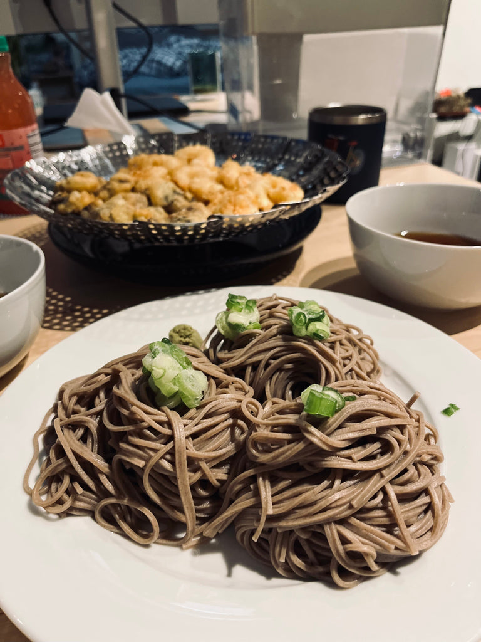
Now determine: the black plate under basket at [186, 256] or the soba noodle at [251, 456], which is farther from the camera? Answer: black plate under basket
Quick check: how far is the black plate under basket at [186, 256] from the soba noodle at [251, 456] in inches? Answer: 7.4
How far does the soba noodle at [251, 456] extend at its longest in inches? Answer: 8.2
